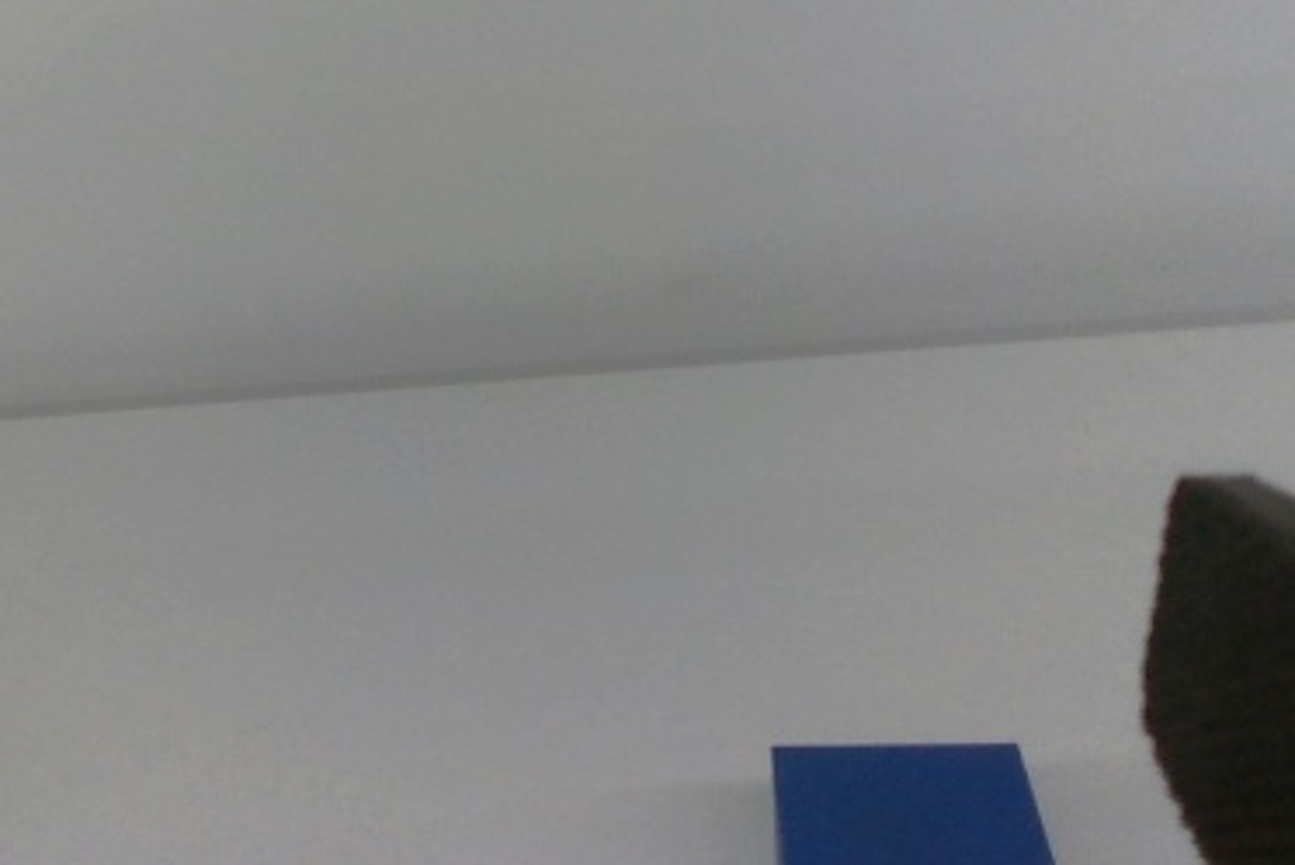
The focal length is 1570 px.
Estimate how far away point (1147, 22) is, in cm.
60.6
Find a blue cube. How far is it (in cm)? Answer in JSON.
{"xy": [911, 804], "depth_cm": 32.0}
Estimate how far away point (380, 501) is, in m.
0.533
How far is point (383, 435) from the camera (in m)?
0.578
